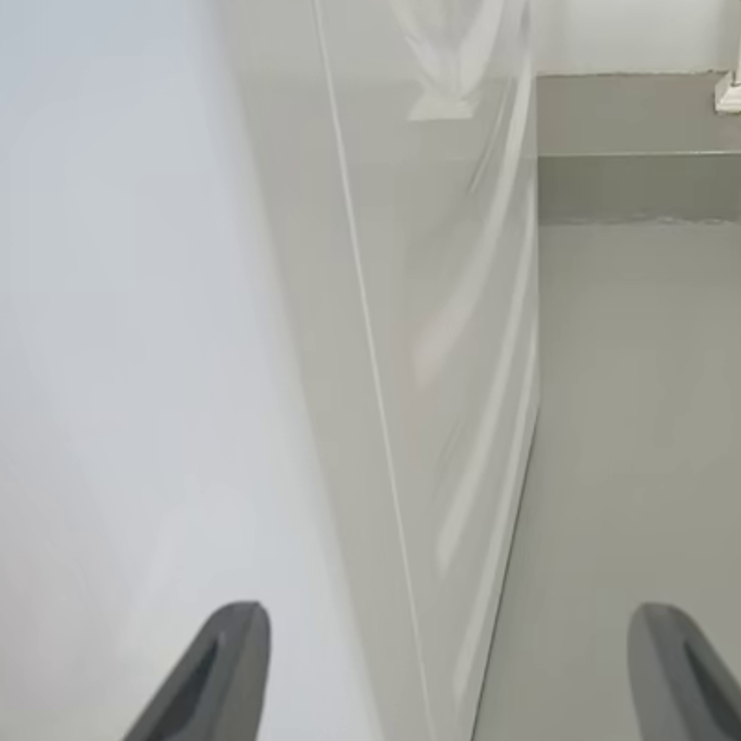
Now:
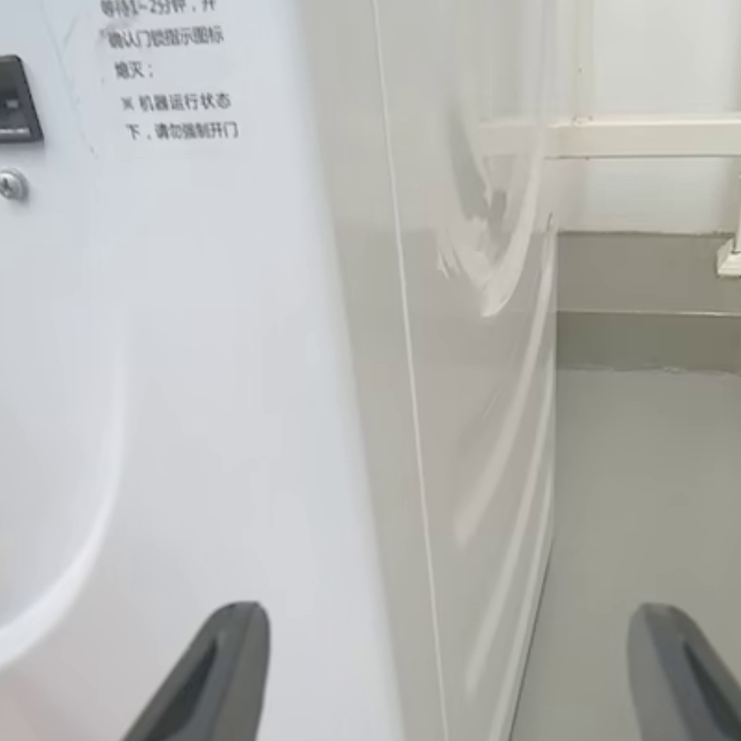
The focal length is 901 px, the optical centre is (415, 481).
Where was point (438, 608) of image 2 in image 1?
[396, 459]
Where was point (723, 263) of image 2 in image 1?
[721, 97]
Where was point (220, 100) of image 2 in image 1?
out of view
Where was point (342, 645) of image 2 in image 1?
[263, 501]
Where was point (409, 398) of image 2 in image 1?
[334, 155]
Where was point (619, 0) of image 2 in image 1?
out of view
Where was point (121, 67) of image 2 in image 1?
out of view
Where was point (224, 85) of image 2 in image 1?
out of view
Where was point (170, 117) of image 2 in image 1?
out of view
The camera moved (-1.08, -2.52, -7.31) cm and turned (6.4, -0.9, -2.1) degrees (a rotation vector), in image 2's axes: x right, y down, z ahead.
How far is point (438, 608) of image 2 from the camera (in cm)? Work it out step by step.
In image 1: (396, 459)
Lens distortion: small
Without the rotation = (396, 459) rotated by (-6.4, 0.9, 2.1) degrees = (409, 559)
Disparity in y = 559 - 608 = -49 px
Pixels from centre = 559 - 481 = 78 px
Depth = (focal length × move down - pixels from centre × move ahead) / disparity = (901 × (-2.52) - 78 × (-7.31)) / (-49) = (-2270.52 - (-570.18)) / (-49) = -1700.34 / (-49) = 34.7 cm
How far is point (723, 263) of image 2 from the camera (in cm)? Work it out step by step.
In image 1: (721, 97)
Lens distortion: small
Without the rotation = (721, 97) rotated by (-6.4, 0.9, 2.1) degrees = (736, 220)
Disparity in y = 220 - 263 = -43 px
Pixels from centre = 220 - 481 = -261 px
Depth = (focal length × move down - pixels from centre × move ahead) / disparity = (901 × (-2.52) - (-261) × (-7.31)) / (-43) = (-2270.52 - 1907.91) / (-43) = -4178.43 / (-43) = 97.2 cm
